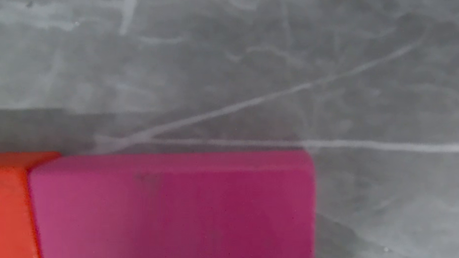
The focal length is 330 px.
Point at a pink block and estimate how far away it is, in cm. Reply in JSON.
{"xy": [184, 224], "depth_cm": 7.2}
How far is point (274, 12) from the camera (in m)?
0.074
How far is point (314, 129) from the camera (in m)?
0.080
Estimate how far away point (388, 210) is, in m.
0.084
